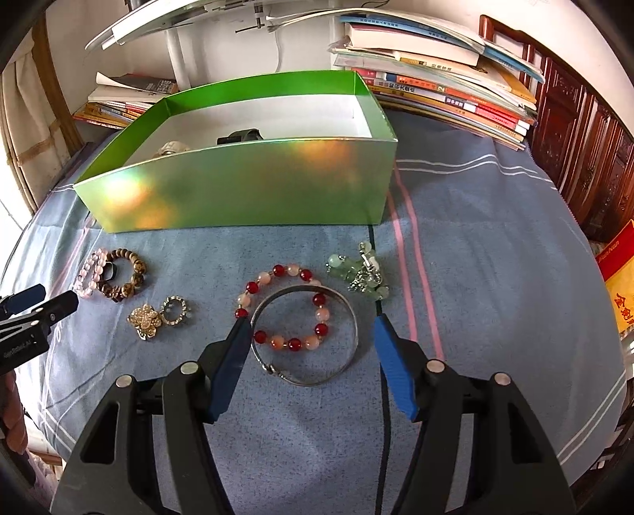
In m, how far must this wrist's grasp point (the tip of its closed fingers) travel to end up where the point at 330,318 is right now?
0.016

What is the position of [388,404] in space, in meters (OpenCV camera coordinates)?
(0.041, 0.079, 0.110)

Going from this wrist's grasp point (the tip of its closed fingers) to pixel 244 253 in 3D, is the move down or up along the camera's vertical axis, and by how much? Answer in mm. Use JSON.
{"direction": "up", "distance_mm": 39}

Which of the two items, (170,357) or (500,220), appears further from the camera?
(500,220)

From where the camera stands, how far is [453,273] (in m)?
0.154

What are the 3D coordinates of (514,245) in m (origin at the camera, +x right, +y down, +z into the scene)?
(0.181, -0.011, 0.164)

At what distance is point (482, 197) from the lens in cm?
19.4

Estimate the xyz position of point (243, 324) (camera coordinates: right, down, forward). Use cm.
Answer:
(-3.1, 3.0, 10.3)

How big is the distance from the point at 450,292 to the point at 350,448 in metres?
0.116

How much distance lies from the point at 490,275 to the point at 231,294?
190mm

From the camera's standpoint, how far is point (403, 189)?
0.198 m

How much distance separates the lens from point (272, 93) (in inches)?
10.32

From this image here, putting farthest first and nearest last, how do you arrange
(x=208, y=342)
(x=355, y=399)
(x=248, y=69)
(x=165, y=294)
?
(x=248, y=69), (x=165, y=294), (x=208, y=342), (x=355, y=399)

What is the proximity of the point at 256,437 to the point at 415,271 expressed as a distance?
14.3cm

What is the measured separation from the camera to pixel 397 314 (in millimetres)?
141

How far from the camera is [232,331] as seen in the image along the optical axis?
9.6 cm

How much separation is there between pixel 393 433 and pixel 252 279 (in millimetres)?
130

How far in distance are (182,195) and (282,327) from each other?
0.117 metres

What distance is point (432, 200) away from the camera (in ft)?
0.623

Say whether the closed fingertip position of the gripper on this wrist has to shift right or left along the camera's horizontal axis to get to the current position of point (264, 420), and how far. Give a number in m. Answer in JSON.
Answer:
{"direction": "left", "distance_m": 0.027}

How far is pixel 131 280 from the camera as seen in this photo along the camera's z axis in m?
0.153

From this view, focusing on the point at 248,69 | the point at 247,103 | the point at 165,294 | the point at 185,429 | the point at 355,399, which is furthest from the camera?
the point at 248,69

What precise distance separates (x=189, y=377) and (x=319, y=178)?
127 mm

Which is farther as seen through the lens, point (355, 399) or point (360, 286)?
point (360, 286)

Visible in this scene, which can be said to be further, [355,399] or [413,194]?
[413,194]

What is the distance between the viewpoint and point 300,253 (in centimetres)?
17.0

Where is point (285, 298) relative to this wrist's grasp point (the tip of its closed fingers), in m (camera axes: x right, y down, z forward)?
(-0.018, -0.011, 0.022)
